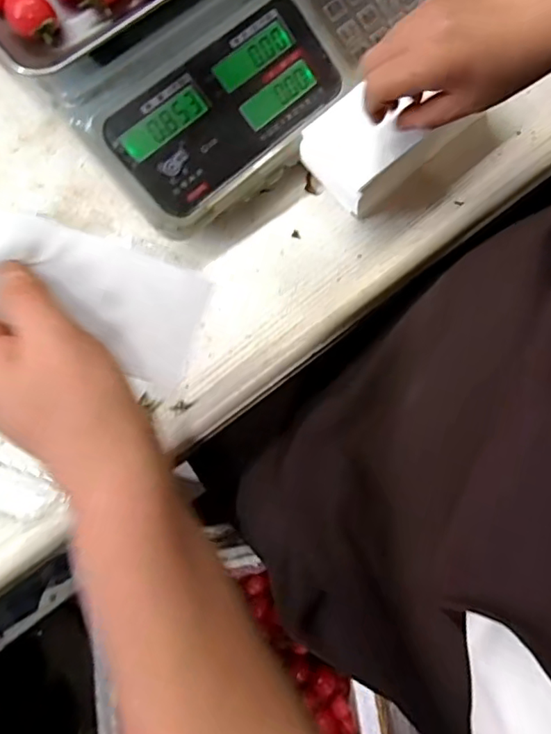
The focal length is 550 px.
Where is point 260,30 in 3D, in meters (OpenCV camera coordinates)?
(-0.011, -0.253, 0.373)

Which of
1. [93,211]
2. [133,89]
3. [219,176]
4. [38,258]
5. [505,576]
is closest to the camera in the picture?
[505,576]

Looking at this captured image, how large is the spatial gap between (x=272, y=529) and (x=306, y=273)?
0.635 feet

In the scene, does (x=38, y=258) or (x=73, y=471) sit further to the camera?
(x=38, y=258)

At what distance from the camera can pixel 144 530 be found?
0.853 ft

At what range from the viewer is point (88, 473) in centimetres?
25.8

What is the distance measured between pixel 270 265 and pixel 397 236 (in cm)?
10.6

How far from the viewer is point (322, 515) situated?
0.394 meters

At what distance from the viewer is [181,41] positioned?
36.2 centimetres

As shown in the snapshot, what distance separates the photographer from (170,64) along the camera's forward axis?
1.193 feet

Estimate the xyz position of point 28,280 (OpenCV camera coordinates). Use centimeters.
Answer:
(-11.9, -4.7, 28.1)

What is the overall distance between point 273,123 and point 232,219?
0.083 metres

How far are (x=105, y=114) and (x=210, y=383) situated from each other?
8.00 inches

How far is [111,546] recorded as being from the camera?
258 millimetres

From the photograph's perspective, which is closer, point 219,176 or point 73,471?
point 73,471

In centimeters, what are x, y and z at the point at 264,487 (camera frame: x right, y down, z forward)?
(-0.4, 8.3, 44.2)

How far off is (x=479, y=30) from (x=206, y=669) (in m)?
0.341

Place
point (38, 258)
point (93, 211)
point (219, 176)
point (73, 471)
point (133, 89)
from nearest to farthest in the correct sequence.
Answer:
point (73, 471) → point (38, 258) → point (133, 89) → point (219, 176) → point (93, 211)

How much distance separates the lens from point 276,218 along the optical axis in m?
0.437

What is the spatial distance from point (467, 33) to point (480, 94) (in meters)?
0.038

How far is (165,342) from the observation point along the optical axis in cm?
33.5

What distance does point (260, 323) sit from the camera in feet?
1.416

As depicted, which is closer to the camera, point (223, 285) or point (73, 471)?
point (73, 471)
